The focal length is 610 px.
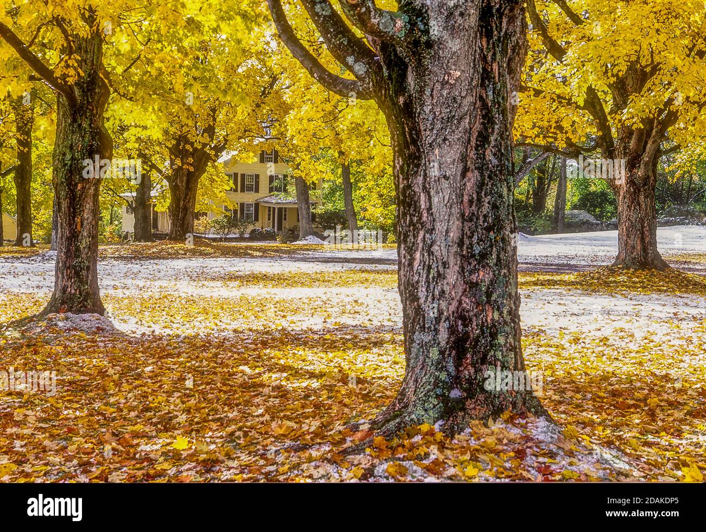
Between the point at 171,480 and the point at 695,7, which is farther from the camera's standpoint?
the point at 695,7

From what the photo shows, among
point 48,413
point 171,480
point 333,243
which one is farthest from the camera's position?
point 333,243

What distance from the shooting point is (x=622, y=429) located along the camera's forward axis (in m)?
5.05

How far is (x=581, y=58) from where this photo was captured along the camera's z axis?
42.1 ft

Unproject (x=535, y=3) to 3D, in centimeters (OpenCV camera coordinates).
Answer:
(482, -693, 1600)

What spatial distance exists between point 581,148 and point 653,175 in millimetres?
2656

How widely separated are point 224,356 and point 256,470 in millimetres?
4198

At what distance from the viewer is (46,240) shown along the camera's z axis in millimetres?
47906

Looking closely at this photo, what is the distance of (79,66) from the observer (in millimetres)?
9797

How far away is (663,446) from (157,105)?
1047cm

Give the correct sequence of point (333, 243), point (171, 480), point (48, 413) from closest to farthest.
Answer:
point (171, 480) → point (48, 413) → point (333, 243)

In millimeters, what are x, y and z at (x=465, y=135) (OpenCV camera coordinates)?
(815, -951, 4398)

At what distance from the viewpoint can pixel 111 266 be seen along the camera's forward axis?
72.3ft

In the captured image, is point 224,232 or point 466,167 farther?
point 224,232

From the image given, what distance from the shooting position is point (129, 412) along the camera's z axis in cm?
603

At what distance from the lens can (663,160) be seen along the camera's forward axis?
55844 millimetres

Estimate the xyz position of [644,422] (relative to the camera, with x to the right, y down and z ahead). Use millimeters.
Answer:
(2519, 1352, 5234)

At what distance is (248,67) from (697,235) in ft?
110

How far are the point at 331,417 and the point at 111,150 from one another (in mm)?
7026

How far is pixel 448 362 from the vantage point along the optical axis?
4.51 m

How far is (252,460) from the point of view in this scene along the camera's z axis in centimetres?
451

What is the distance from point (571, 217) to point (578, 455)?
166 feet

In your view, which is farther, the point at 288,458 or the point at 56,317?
the point at 56,317
